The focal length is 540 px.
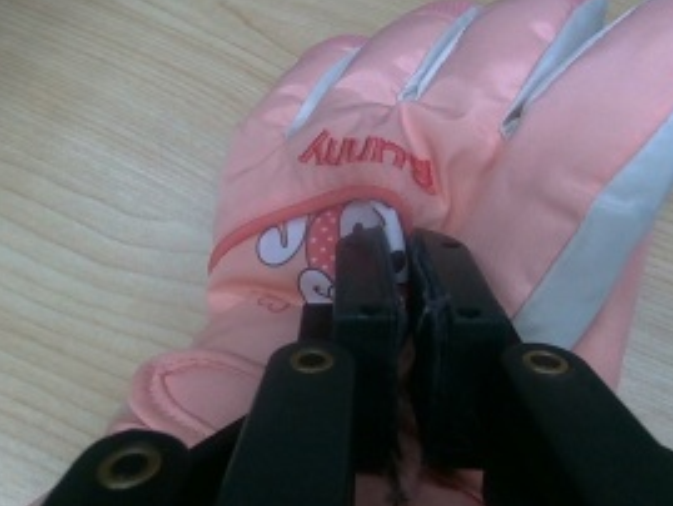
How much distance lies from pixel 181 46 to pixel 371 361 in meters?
0.173

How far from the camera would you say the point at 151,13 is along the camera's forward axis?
21.6 cm

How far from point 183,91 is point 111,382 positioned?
10.6cm

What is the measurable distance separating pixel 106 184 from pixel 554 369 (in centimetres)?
15.8

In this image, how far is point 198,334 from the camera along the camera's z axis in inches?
5.93

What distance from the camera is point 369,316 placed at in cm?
8.0

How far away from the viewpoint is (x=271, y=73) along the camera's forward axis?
205 millimetres

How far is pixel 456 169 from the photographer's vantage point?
5.08 inches

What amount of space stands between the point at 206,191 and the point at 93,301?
0.050 meters

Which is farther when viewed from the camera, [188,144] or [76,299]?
[188,144]

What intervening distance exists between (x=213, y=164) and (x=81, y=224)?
0.155ft

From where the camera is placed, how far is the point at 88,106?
196mm

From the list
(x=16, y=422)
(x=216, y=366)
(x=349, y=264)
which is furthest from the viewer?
(x=16, y=422)

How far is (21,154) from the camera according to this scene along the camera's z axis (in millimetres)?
187

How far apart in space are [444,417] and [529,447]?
0.066 ft

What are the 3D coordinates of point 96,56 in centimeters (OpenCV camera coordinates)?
(-9.1, -7.5, 20.6)

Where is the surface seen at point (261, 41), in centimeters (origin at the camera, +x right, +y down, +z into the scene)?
(-2.9, -8.2, 21.1)

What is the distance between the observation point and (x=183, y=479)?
0.187ft

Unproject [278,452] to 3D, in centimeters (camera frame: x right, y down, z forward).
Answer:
(-0.6, 2.1, 5.7)

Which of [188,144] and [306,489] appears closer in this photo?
[306,489]

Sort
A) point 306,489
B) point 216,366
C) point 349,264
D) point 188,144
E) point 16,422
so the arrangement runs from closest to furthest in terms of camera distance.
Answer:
point 306,489 < point 349,264 < point 216,366 < point 16,422 < point 188,144

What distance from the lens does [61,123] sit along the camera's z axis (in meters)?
0.193

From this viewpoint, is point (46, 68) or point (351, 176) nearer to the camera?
point (351, 176)
